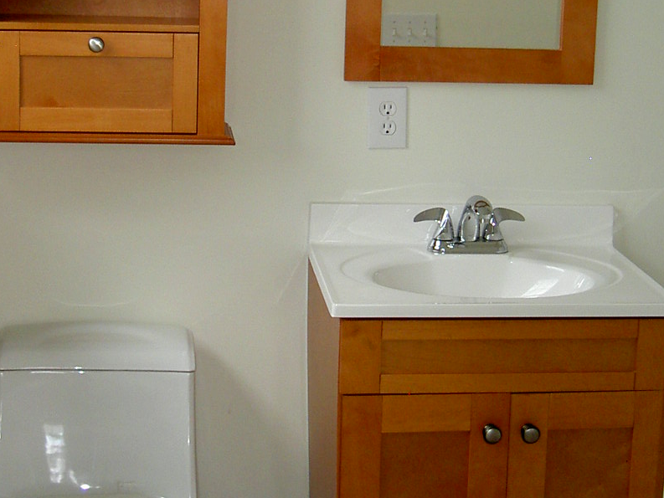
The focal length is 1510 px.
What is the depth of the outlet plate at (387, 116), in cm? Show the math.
Endpoints: (387, 84), (387, 148)
True size ≈ 12.9 cm
Size in pixels = 148 - 84 = 64 px
Depth = focal length * true size / size in pixels = 1510 * 12.9 / 64 = 304.4 cm
